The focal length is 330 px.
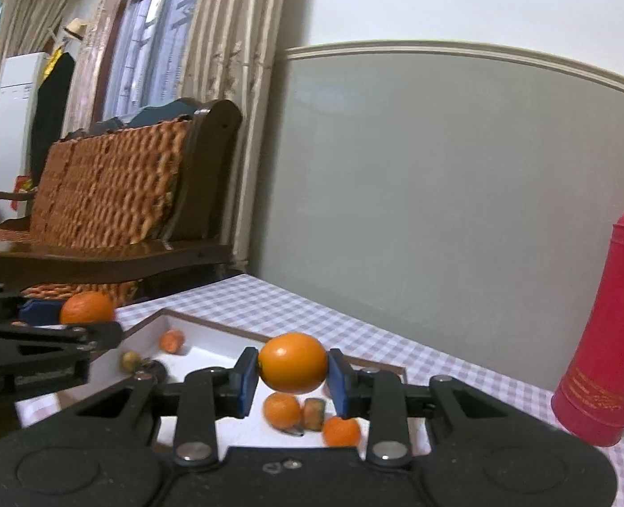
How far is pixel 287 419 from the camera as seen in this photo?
11.39 inches

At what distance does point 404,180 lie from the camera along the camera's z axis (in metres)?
0.59

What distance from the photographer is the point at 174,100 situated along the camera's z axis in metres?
0.80

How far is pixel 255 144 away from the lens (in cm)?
72.8

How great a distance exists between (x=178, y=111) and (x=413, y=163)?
0.60 metres

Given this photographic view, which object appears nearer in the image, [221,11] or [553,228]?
[553,228]

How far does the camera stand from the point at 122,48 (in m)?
1.50

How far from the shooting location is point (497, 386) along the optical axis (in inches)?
17.03

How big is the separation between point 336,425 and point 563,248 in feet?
1.50

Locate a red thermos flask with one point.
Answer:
[613,331]

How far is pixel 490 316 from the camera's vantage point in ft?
1.70

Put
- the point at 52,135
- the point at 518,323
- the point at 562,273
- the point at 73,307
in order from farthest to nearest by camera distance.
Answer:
the point at 52,135 → the point at 518,323 → the point at 562,273 → the point at 73,307

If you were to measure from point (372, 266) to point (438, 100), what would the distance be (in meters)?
0.35

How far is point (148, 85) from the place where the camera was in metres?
1.29

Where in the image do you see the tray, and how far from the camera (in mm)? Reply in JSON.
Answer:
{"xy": [220, 329], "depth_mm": 408}

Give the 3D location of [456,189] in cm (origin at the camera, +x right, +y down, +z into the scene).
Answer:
(25.3, -11.4, 54.0)

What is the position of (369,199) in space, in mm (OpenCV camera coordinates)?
(112, -105, 637)

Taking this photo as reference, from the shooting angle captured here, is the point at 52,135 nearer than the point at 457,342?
No

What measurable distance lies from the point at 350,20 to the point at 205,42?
396mm
